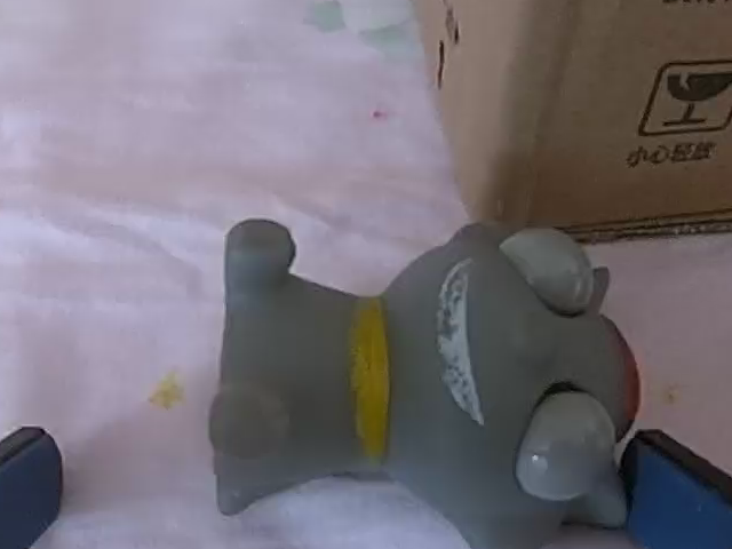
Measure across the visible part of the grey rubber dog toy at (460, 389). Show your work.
Actual size ≈ 6.5 cm
Opposite edges: (219, 367), (636, 406)
Size in the image = √((636 - 219)² + (406 - 367)²) = 419 px
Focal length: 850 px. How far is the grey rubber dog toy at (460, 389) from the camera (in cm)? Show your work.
Distance = focal length · actual size / size in the image = 850 · 6.5 / 419 = 13.2 cm
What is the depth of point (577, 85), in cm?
13.9
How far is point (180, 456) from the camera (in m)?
0.15
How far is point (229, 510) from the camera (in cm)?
13.7
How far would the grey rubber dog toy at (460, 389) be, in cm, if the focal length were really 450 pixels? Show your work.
Distance = focal length · actual size / size in the image = 450 · 6.5 / 419 = 7.0 cm
